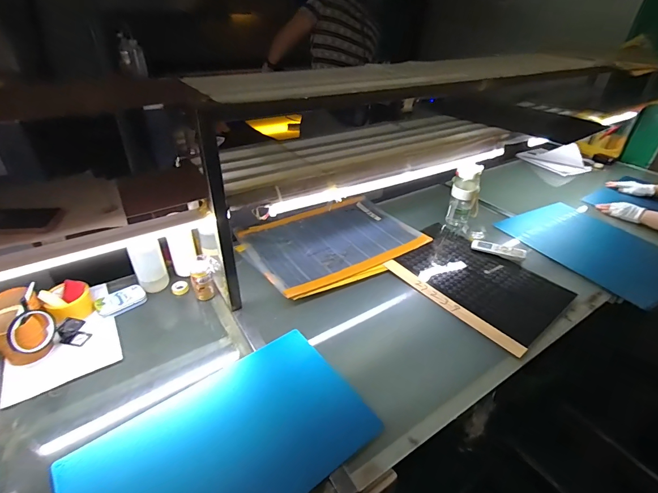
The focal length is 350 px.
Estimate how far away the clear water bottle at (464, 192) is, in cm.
126.4
